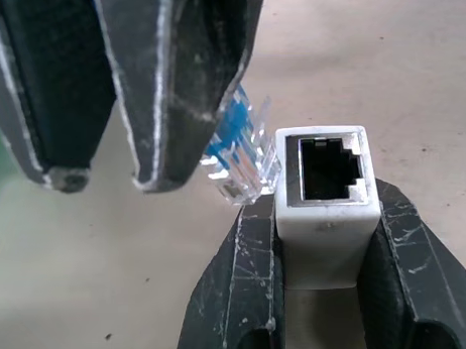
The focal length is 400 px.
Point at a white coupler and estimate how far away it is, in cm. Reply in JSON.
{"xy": [323, 206], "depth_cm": 6.8}
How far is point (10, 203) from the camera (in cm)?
11.4
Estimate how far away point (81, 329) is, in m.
0.09
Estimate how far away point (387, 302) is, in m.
0.06
